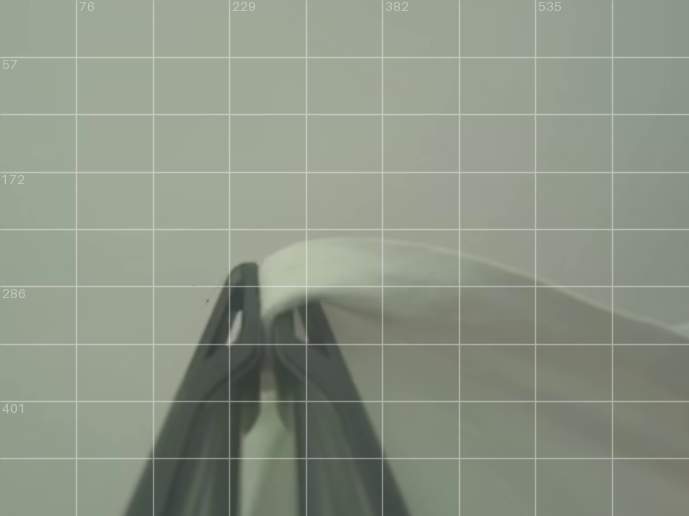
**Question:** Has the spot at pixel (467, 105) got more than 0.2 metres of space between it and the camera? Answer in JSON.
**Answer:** {"estimate": true}

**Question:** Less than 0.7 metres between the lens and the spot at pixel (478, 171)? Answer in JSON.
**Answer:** {"estimate": true}

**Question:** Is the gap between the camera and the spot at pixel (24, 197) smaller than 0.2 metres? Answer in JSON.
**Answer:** {"estimate": false}

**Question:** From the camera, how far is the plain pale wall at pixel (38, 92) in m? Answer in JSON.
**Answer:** {"estimate_m": 0.338}

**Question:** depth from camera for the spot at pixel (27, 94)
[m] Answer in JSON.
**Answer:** {"estimate_m": 0.337}

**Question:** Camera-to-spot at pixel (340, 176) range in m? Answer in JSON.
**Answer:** {"estimate_m": 0.391}

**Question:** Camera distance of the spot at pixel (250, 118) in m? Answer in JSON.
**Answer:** {"estimate_m": 0.370}

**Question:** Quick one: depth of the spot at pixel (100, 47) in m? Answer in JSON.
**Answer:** {"estimate_m": 0.347}

